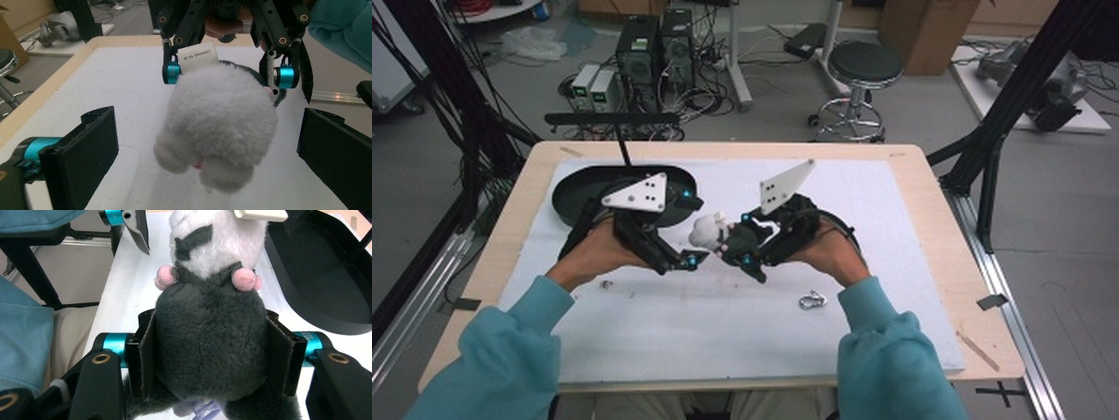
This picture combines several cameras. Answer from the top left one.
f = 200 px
Identify whichever of point x=125, y=75 and the white label at x=200, y=57 lies farther from the camera.
A. point x=125, y=75
B. the white label at x=200, y=57

A. point x=125, y=75

How far from the white label at x=200, y=57 is point x=142, y=118?
A. 0.15 m
B. 0.28 m

B. 0.28 m

point x=242, y=128 further from lens than point x=264, y=176
A. Yes
B. No

B. No

What's nearer the camera in this picture, point x=340, y=51 or point x=147, y=137?
A. point x=147, y=137
B. point x=340, y=51

B. point x=340, y=51

